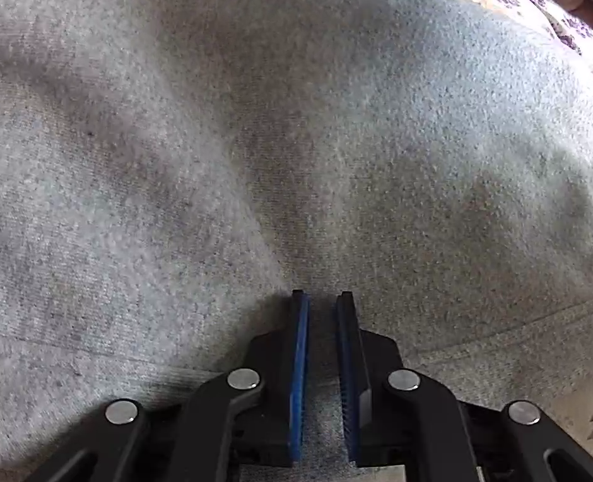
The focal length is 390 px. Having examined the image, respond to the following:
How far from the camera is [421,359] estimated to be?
11.3 centimetres

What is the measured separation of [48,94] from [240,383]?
0.104 meters

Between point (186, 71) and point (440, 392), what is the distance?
122 mm

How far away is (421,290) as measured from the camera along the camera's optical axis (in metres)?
0.122

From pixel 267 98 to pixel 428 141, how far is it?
0.203 feet

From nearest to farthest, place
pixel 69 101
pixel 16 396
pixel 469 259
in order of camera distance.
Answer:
1. pixel 16 396
2. pixel 69 101
3. pixel 469 259

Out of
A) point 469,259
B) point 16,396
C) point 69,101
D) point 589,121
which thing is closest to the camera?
point 16,396

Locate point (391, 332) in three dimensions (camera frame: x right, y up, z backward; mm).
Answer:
(29, -29, -116)

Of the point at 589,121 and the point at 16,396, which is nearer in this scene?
the point at 16,396

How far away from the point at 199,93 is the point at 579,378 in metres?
0.179

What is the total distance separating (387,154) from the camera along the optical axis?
0.133 meters

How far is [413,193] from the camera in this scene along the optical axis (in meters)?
0.132

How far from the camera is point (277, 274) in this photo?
11.5 cm

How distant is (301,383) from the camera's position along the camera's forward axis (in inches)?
3.19

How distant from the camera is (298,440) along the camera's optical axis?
68 mm

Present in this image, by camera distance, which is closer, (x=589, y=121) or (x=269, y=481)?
(x=269, y=481)

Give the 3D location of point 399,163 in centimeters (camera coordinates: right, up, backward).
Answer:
(3.7, 2.8, -13.3)

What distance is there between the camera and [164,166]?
10.8cm

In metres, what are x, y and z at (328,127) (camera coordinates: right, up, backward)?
(0.011, 0.039, -0.130)

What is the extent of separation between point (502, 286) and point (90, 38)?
0.169 m

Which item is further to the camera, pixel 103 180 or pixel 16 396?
pixel 103 180

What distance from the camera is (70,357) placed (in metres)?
0.086

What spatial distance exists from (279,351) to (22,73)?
0.119m
